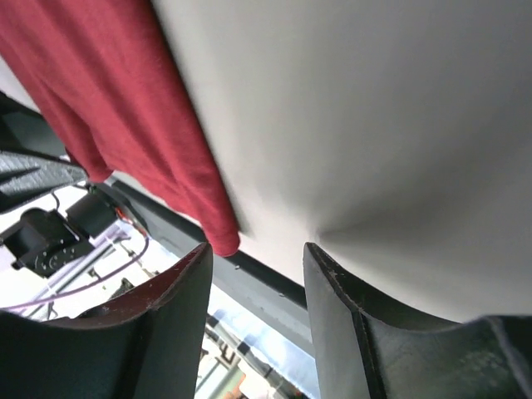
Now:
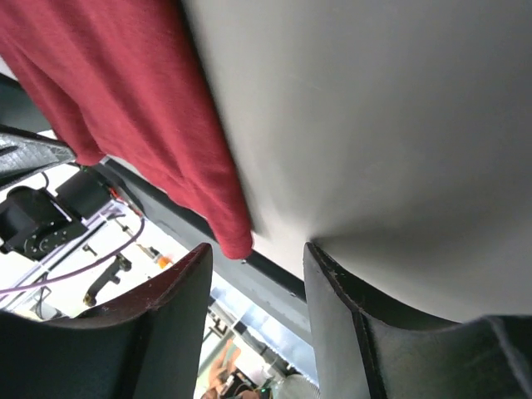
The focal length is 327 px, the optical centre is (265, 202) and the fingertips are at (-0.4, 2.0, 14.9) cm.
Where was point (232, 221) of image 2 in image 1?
[219, 218]
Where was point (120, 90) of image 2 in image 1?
[123, 109]
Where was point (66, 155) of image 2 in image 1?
[80, 176]
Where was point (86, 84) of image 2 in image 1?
[95, 107]
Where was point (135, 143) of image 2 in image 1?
[137, 157]
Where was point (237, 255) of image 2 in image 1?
[225, 252]
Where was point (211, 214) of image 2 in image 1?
[200, 213]
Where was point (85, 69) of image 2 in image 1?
[95, 94]
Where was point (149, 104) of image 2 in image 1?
[146, 119]
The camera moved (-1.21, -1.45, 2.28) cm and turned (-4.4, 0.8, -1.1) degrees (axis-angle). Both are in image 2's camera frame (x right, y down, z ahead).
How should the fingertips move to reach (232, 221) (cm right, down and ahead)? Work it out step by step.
Match in image 1: (219, 218)
Lens distortion: small
Corrected for the turn = (219, 218) rotated by (4.4, -0.8, 1.1) degrees = (214, 192)
Disparity in y = 192 − 221 = -29 px
Pixels from centre = 192 − 202 = -10 px
Depth = (focal length × move down − pixels from centre × move ahead) / disparity = (327 × (-1.45) − (-10) × 2.28) / (-29) = (-474.15 − (-22.8)) / (-29) = -451.35 / (-29) = 15.6 cm
Right of the camera = (x − centre x) × depth / focal length = (232 − 265) × 15.6 / 327 = -1.6 cm
Down from the camera = (y − centre y) × depth / focal length = (221 − 202) × 15.6 / 327 = 0.9 cm
Offset = (right, down, depth) − fingertips = (-1.6, 0.9, 15.6) − (-0.4, 2.0, 14.9) = (-1.2, -1.1, 0.7) cm
Is that point where the fingertips would close? maybe
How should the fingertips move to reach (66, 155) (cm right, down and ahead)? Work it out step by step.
Match in image 1: (80, 176)
Lens distortion: small
Corrected for the turn = (80, 176) rotated by (4.4, -0.8, 1.1) degrees = (73, 147)
Disparity in y = 147 − 155 = -8 px, too small to triangulate
Depth by eye ≈ 24.7 cm
Right of the camera ≈ -15.2 cm
Down from the camera ≈ -3.6 cm
Offset = (right, down, depth) − fingertips = (-15.2, -3.6, 24.7) − (-0.4, 2.0, 14.9) = (-14.8, -5.6, 9.8) cm
Is that point where the fingertips would close? no
